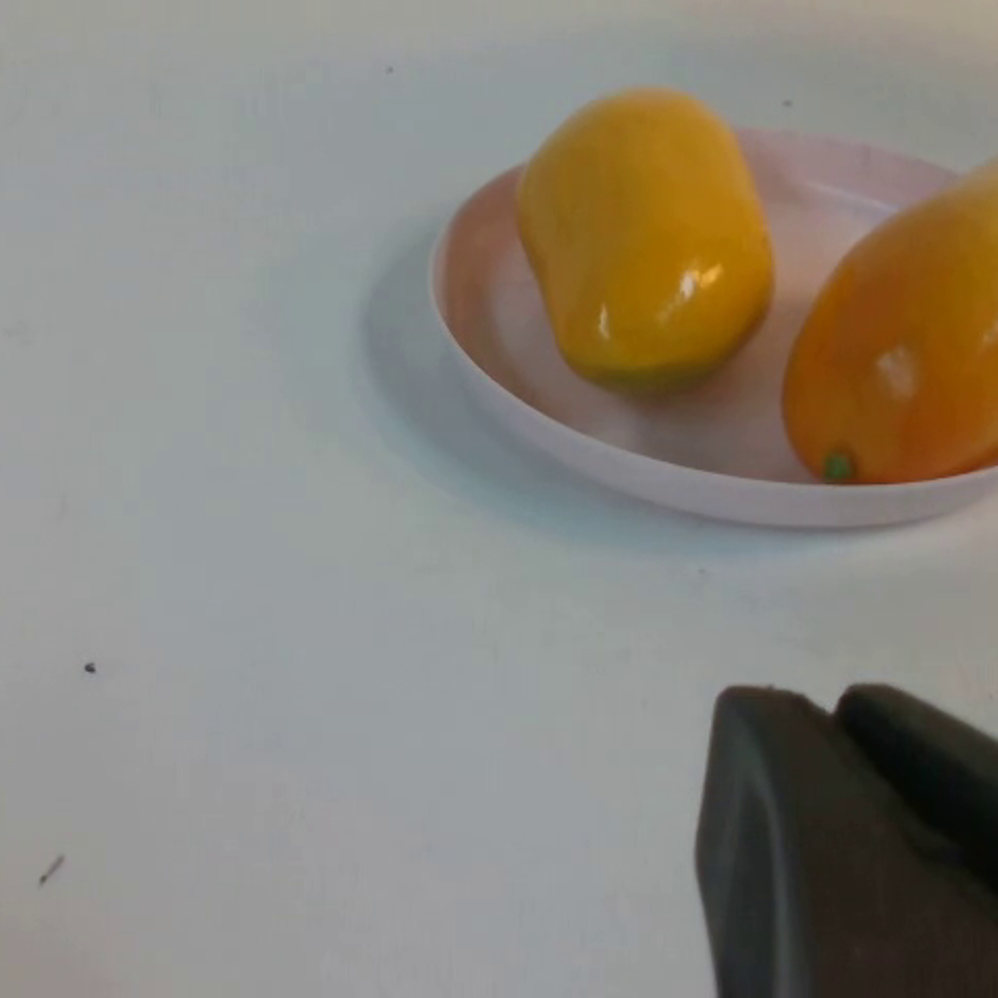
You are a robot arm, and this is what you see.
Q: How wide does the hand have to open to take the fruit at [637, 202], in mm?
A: 56 mm
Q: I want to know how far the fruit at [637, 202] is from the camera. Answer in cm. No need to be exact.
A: 31 cm
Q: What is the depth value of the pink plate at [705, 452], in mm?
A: 322 mm
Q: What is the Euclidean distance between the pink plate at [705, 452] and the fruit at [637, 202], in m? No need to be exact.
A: 0.07 m
